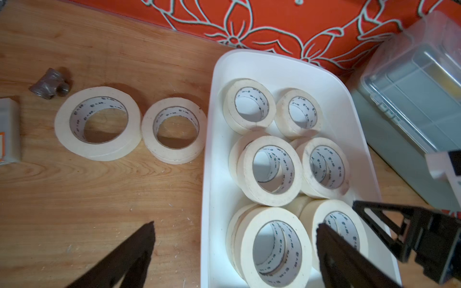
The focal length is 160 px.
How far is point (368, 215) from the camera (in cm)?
25.8
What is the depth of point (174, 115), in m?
0.335
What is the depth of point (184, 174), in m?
0.306
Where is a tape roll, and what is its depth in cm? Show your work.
Position in the image: (90, 100)
Opposite edges: (96, 87), (98, 160)
Apparent size = √((98 - 96)² + (160 - 87)²) = 73 px
True size ≈ 12.0 cm
Distance from the camera = focal length · true size / apparent size = 160 · 12.0 / 73 = 26.3 cm
